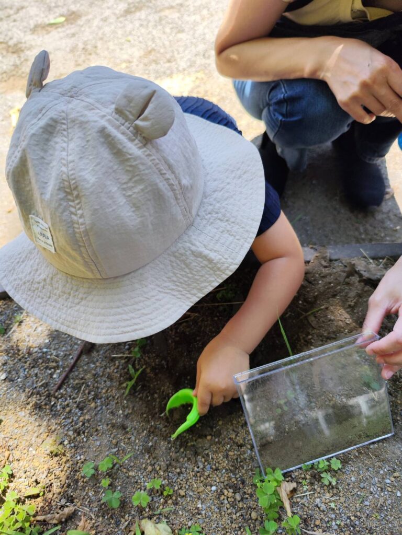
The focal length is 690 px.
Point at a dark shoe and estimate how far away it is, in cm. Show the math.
Position in the image: (360, 174)
Edge pixels: (342, 134), (376, 206)
Size in the image = √((376 − 342)² + (206 − 134)²) = 80 px
True size ≈ 13.3 cm
Distance = focal length × true size ÷ size in the image = 690 × 13.3 ÷ 80 = 114.7 cm
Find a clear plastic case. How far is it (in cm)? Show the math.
Position in the image: (315, 403)
Edge pixels: (249, 427), (384, 381)
Size in the image = √((384 − 249)² + (427 − 381)²) = 143 px
True size ≈ 16.2 cm
Distance = focal length × true size ÷ size in the image = 690 × 16.2 ÷ 143 = 78.2 cm
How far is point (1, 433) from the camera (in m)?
0.845
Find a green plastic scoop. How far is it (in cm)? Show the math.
Position in the image: (182, 400)
Edge pixels: (183, 388), (184, 430)
Size in the image = √((184 − 183)² + (430 − 388)²) = 42 px
True size ≈ 5.0 cm
Distance = focal length × true size ÷ size in the image = 690 × 5.0 ÷ 42 = 82.1 cm
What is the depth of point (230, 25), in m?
0.897
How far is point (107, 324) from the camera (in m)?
0.726
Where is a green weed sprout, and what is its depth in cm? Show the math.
Position in the image: (269, 492)
Edge pixels: (264, 528), (267, 468)
Size in the image = √((267 − 264)² + (528 − 468)²) = 60 px
True size ≈ 6.5 cm
Distance = focal length × true size ÷ size in the image = 690 × 6.5 ÷ 60 = 74.8 cm
